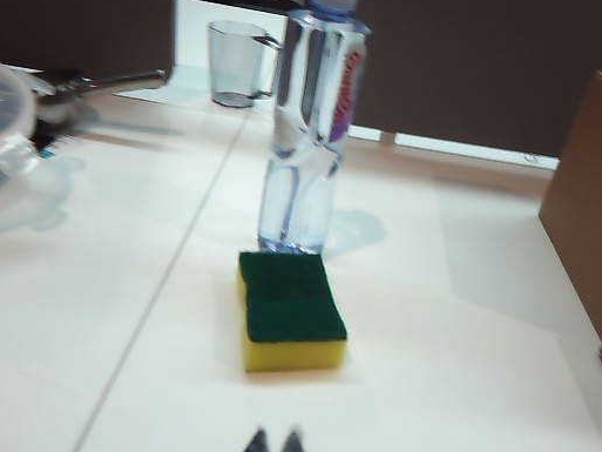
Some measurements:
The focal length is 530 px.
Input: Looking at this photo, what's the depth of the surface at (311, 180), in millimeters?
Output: 435 mm, roughly.
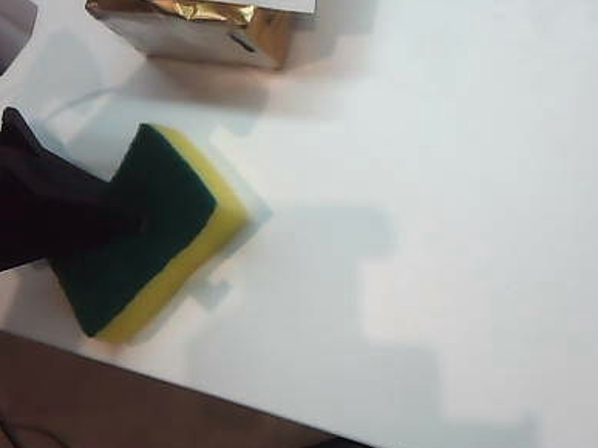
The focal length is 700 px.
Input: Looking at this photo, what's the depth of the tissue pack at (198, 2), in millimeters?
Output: 353 mm, roughly.
